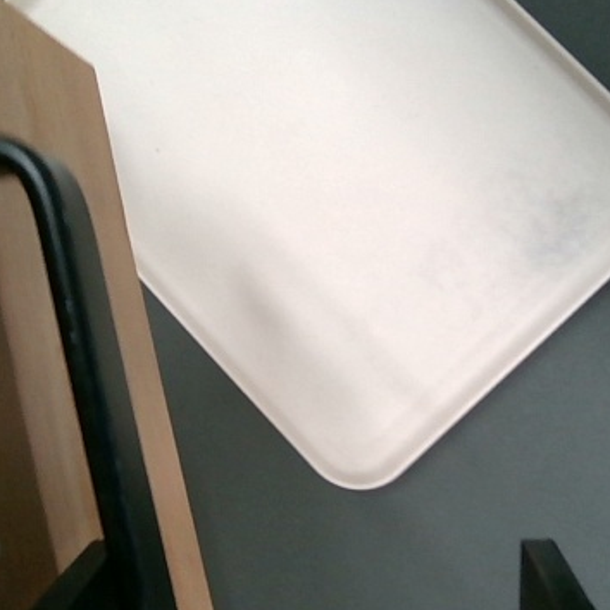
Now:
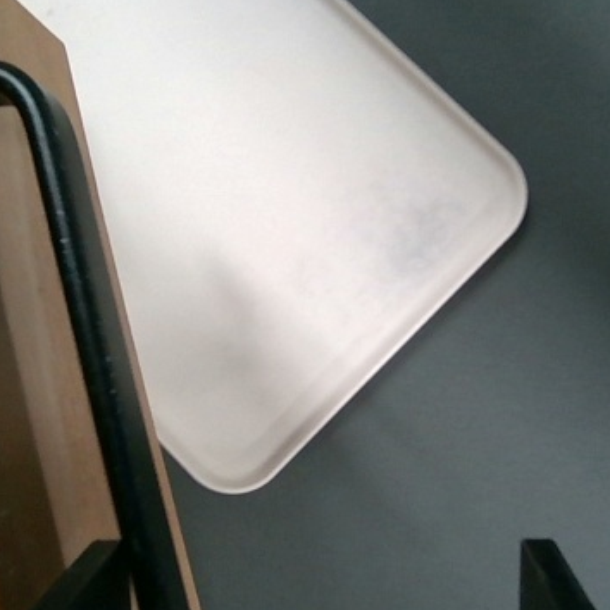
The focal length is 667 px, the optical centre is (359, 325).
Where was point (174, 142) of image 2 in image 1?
[301, 124]
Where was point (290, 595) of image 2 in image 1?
[411, 592]
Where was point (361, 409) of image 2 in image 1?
[490, 407]
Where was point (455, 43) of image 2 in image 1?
[605, 21]
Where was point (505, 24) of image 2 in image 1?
out of view
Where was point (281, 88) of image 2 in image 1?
[415, 68]
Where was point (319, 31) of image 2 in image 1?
[457, 7]
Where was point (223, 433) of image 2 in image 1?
[345, 427]
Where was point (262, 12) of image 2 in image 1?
out of view
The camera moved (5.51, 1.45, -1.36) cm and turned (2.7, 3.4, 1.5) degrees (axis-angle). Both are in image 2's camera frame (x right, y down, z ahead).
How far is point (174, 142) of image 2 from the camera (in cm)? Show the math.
Same point in image 1: (301, 124)
Lens distortion: small
Corrected for the turn = (301, 124) rotated by (-2.7, -3.4, -1.5) degrees = (257, 159)
Parallax in x = 257 - 174 = 83 px
Pixels from centre = 257 - 359 = -102 px
Depth = (focal length · move right - pixels from centre · move ahead) / parallax = (667 · 5.51 - (-102) · (-1.36)) / 83 = (3675.17 - 138.72) / 83 = 3536.45 / 83 = 42.6 cm
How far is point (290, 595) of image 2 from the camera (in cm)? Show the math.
Same point in image 1: (411, 592)
Lens distortion: small
Corrected for the turn = (411, 592) rotated by (-2.7, -3.4, -1.5) degrees = (379, 627)
Parallax in x = 379 - 290 = 89 px
Pixels from centre = 379 - 359 = 20 px
Depth = (focal length · move right - pixels from centre · move ahead) / parallax = (667 · 5.51 - 20 · (-1.36)) / 89 = (3675.17 - (-27.2)) / 89 = 3702.37 / 89 = 41.6 cm
